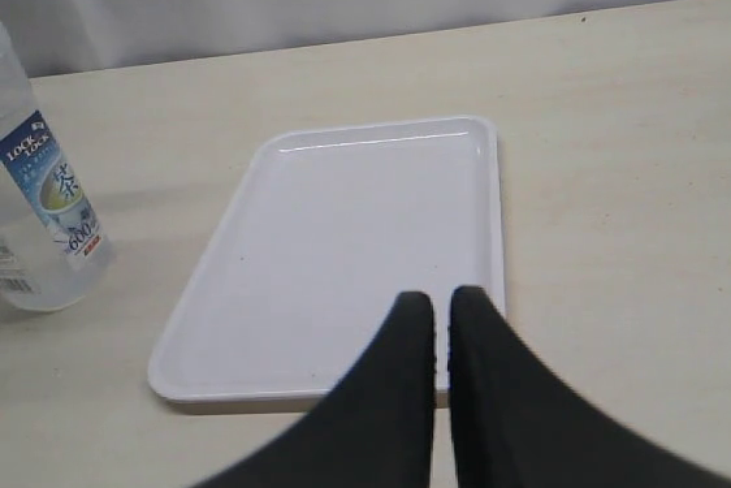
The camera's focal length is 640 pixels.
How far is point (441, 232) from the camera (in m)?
0.43
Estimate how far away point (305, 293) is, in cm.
39.8
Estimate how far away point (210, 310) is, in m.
0.40
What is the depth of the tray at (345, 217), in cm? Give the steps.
True span ≈ 19.6 cm
Edge pixels: (195, 270), (501, 250)
Span in the image = sqrt((501 - 195)^2 + (270 - 250)^2) = 307 px
Depth = focal length * true span / span in the image = 640 * 19.6 / 307 = 40.9 cm
